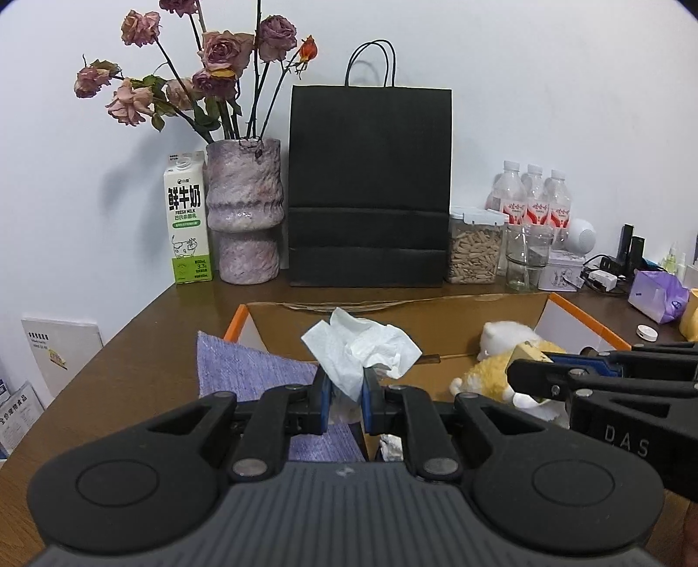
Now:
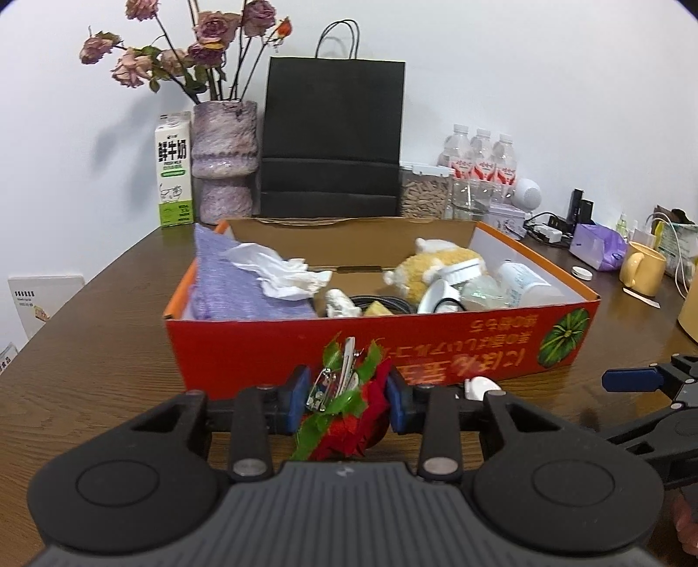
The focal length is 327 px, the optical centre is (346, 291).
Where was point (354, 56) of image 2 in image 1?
[391, 82]
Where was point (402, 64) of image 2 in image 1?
[448, 92]
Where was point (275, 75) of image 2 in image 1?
[299, 108]
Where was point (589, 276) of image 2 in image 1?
[655, 336]
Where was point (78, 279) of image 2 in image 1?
[93, 328]
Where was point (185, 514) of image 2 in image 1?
on the gripper
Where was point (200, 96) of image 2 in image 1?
[212, 134]
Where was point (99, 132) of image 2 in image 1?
[106, 172]
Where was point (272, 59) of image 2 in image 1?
[294, 88]
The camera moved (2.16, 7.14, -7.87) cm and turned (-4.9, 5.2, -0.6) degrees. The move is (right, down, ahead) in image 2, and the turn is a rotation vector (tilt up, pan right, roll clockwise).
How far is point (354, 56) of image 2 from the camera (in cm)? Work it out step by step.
Same point in image 1: (391, 82)
Lens distortion: too large to triangulate
Estimated depth ~ 55.8 cm
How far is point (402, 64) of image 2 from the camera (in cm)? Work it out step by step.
Same point in image 1: (448, 92)
Lens distortion: too large to triangulate
Estimated depth ~ 48.4 cm
